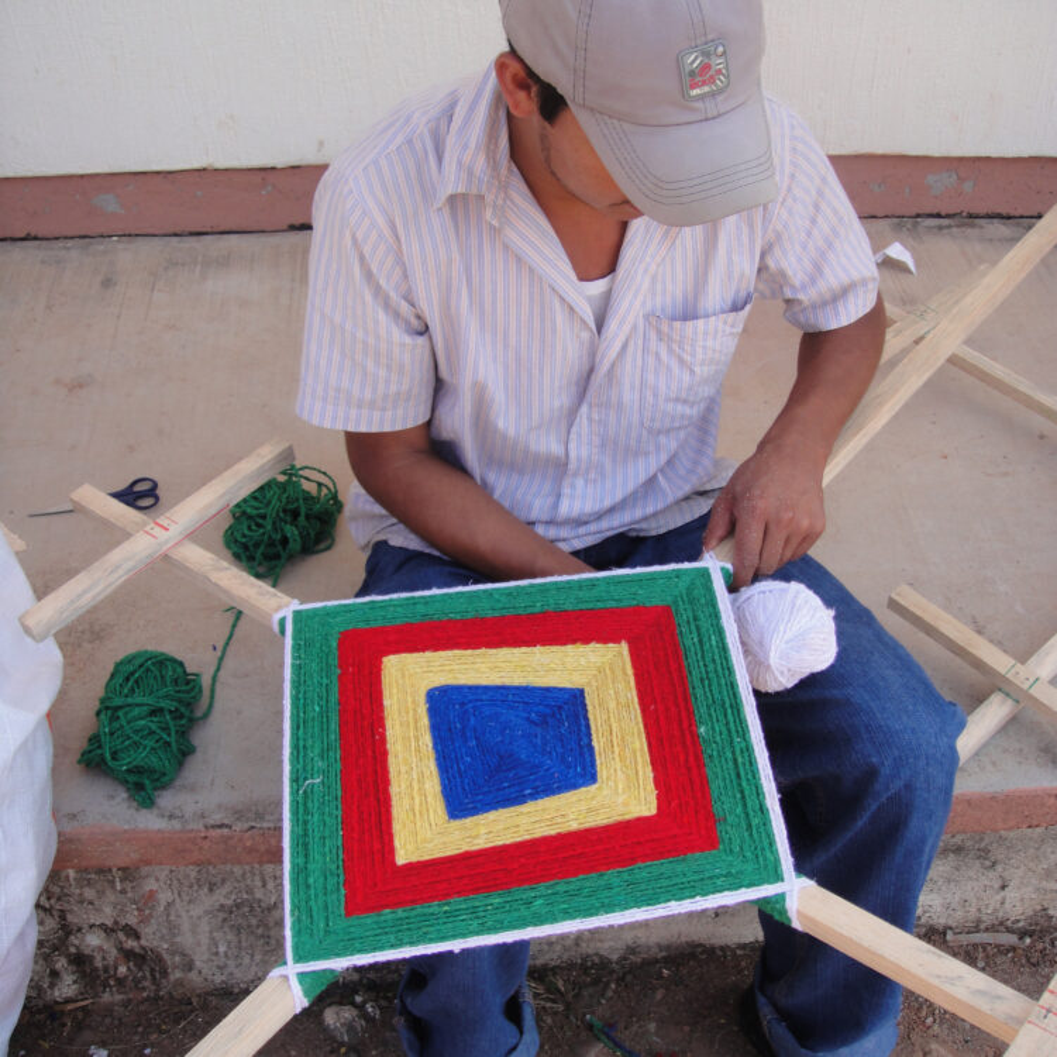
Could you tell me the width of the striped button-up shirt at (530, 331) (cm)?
I'd put it at 47.0 cm.
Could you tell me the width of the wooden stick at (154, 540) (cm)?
I'd put it at 2.5 cm.
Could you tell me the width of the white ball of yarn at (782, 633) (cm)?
I'd put it at 8.4 cm.
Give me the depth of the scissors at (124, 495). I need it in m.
Somewhere near 1.852 m.
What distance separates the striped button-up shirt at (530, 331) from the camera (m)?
The camera is 1.392 m from the striped button-up shirt at (530, 331).
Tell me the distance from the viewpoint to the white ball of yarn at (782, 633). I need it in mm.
1302 mm, roughly.
